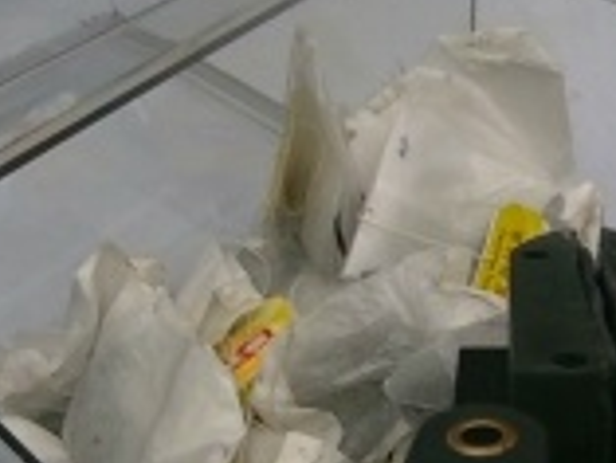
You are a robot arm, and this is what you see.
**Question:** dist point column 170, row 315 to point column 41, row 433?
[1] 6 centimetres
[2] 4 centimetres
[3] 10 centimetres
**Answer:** 2

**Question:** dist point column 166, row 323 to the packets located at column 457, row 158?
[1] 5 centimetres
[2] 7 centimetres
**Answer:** 2

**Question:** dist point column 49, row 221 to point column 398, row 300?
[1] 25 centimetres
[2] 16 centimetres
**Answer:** 2

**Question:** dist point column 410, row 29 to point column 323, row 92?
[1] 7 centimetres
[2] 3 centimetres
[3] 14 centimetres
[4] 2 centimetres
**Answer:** 2

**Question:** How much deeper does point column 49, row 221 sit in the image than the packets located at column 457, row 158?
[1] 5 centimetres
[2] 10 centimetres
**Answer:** 2

